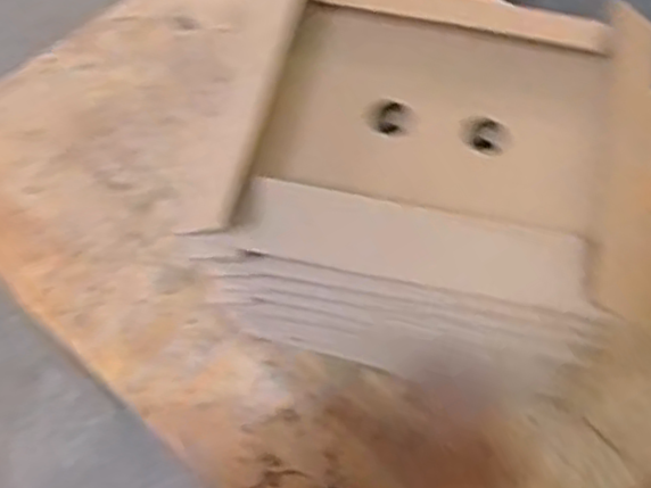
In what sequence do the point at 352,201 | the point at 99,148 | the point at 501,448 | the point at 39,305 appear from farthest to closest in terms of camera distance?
the point at 99,148, the point at 39,305, the point at 501,448, the point at 352,201

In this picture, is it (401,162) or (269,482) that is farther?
(269,482)

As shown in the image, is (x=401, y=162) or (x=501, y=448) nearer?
(x=401, y=162)

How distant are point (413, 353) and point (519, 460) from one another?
12.9 cm

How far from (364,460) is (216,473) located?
0.124m

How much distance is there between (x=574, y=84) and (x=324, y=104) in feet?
0.604

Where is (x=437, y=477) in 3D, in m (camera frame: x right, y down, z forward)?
(0.094, 0.192, 0.659)

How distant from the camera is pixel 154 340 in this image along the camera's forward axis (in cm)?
75.0

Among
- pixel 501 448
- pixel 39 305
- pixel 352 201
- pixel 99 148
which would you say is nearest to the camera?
pixel 352 201

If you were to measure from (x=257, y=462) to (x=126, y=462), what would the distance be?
918mm

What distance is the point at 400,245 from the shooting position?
52.2 cm

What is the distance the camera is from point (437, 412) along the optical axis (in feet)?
2.228

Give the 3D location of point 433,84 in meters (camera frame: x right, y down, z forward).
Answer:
(0.080, -0.119, 0.576)

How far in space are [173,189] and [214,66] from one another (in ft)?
0.535

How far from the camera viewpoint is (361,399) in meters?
0.696

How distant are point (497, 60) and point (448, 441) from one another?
32.0 cm

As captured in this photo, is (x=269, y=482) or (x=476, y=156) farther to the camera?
(x=269, y=482)

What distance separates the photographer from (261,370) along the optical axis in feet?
2.355

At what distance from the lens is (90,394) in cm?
157.0

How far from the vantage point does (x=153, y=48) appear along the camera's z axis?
92.2cm

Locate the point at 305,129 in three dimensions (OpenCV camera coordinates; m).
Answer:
(-0.014, -0.081, 0.555)

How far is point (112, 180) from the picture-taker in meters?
0.822

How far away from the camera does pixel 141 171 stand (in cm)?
82.6
